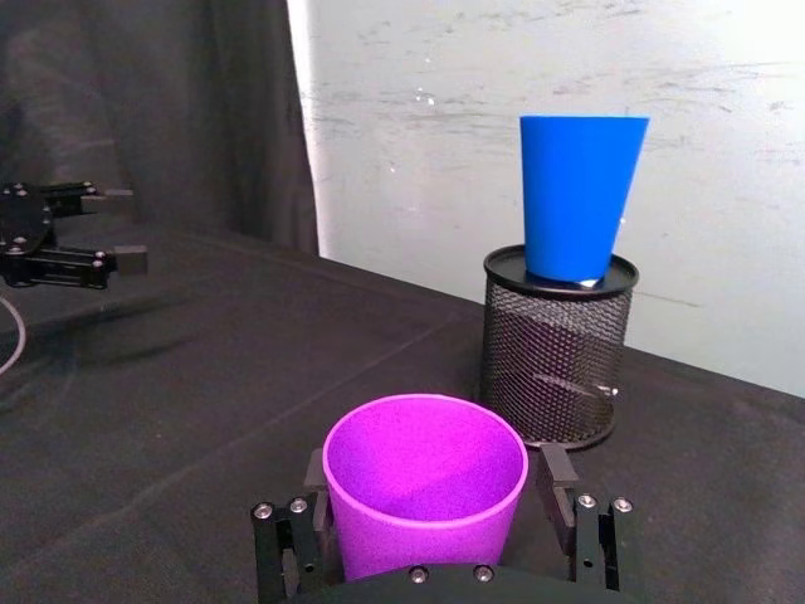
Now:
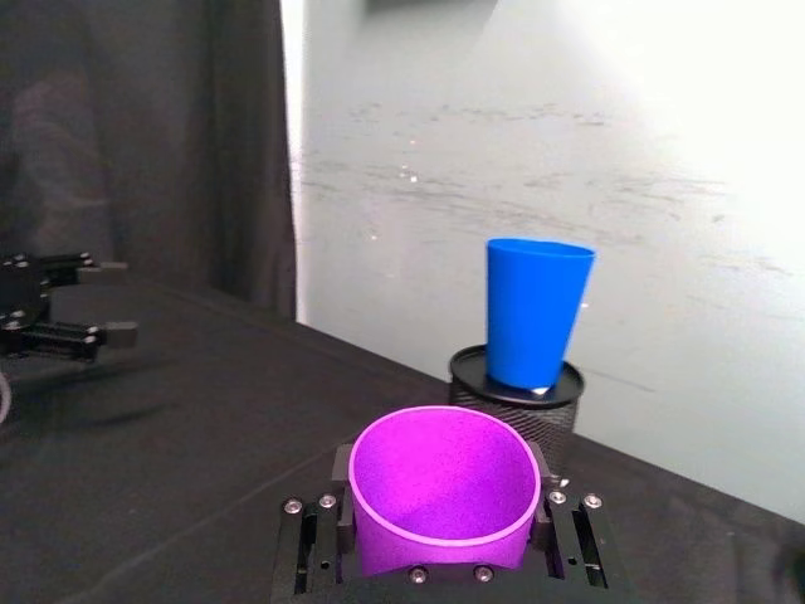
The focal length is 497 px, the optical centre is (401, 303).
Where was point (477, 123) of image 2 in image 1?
[497, 30]
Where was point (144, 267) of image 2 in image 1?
[160, 215]
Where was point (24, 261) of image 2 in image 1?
[23, 189]
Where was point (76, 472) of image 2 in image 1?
[101, 403]
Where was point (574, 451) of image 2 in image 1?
[621, 361]
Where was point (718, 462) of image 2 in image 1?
[773, 376]
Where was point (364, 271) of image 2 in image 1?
[385, 206]
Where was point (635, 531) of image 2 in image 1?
[696, 435]
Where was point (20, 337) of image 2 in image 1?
[25, 264]
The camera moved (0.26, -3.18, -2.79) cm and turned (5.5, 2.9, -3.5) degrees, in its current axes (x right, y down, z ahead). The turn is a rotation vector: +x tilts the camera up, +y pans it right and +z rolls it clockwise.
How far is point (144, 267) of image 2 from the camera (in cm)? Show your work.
Match in image 1: (160, 215)
Lens distortion: small
Without the rotation = (160, 215) rotated by (-5.5, -2.9, 3.5) degrees = (136, 246)
Disparity in y = 246 − 267 = -21 px
Pixels from centre = 246 − 303 = -57 px
Depth = (focal length × move down − pixels from centre × move ahead) / disparity = (497 × (-3.18) − (-57) × (-2.79)) / (-21) = (-1580.46 − 159.03) / (-21) = -1739.49 / (-21) = 82.8 cm
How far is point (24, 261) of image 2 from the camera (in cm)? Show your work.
Match in image 1: (23, 189)
Lens distortion: small
Without the rotation = (23, 189) rotated by (-5.5, -2.9, 3.5) degrees = (-4, 211)
Disparity in y = 211 − 261 = -50 px
Pixels from centre = 211 − 303 = -92 px
Depth = (focal length × move down − pixels from centre × move ahead) / disparity = (497 × (-3.18) − (-92) × (-2.79)) / (-50) = (-1580.46 − 256.68) / (-50) = -1837.14 / (-50) = 36.7 cm
